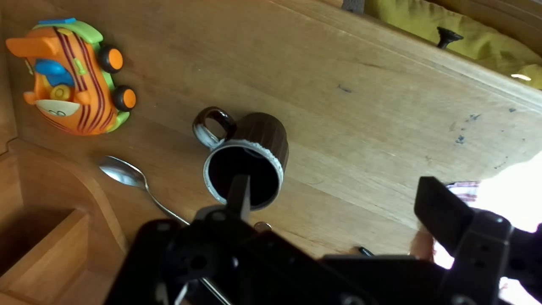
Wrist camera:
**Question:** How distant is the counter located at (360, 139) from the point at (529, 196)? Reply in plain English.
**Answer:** About 19.0 cm apart.

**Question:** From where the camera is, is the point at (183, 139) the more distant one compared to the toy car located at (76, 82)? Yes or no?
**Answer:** yes

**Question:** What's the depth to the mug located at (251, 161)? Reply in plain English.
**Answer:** 31.4 cm.

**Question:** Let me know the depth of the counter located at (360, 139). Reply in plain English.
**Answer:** It's 33.9 cm away.

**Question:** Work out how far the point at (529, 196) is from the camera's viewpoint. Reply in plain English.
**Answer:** It's 33.5 cm away.

